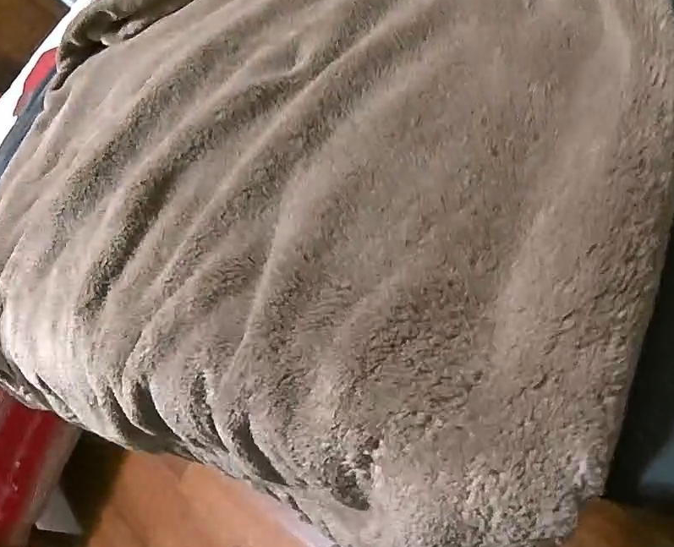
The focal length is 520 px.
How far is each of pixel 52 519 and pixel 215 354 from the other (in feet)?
6.252

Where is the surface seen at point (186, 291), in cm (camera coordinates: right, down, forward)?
(-4.5, 0.4, 15.0)

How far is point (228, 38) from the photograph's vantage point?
221mm

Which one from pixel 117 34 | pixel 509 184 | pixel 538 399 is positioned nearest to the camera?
pixel 538 399

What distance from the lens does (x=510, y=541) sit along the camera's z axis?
89 millimetres

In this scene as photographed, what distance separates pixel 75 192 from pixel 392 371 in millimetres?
189

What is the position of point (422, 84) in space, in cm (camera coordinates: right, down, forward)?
(2.2, -5.6, 14.3)

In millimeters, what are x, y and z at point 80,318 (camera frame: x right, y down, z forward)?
(-96, 11, 177)

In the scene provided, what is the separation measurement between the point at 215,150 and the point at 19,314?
5.11 inches

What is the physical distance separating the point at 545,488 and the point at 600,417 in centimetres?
1.8

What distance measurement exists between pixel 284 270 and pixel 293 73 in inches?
3.24

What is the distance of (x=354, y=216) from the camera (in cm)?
13.3

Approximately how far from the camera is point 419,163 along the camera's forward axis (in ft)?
0.431

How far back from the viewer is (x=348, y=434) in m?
0.109

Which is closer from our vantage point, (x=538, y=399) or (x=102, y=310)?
(x=538, y=399)

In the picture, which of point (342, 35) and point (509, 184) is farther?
point (342, 35)

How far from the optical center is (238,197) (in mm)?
158

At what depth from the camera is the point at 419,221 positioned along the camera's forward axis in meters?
0.124

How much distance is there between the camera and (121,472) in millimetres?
1431

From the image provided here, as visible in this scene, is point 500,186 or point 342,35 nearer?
point 500,186

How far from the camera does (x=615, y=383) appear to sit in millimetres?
87

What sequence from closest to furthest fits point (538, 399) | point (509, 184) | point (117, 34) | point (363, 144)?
point (538, 399) < point (509, 184) < point (363, 144) < point (117, 34)

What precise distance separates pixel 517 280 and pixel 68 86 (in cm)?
40.6
